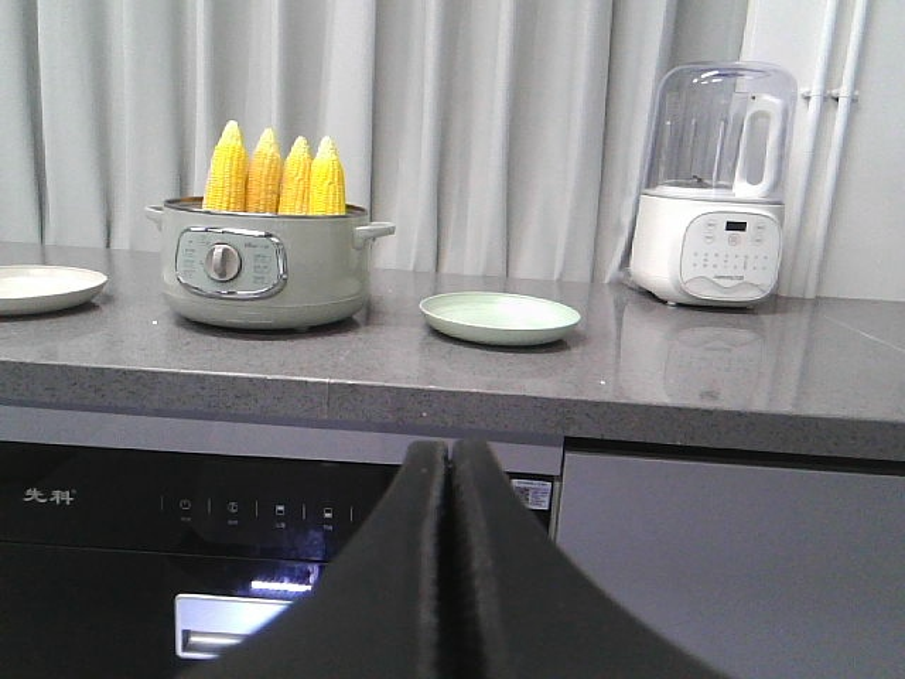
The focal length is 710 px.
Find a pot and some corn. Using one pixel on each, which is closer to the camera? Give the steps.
Pot: pixel (236, 269), depth: about 74.1 cm
Corn: pixel (224, 191), depth: about 86.6 cm
Compare the depths: 74.1 < 86.6
Closer to the camera: pot
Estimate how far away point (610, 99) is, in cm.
122.1
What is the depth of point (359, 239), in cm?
81.4
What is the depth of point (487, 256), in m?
1.274
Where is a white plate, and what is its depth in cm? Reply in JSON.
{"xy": [488, 307], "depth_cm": 93.2}
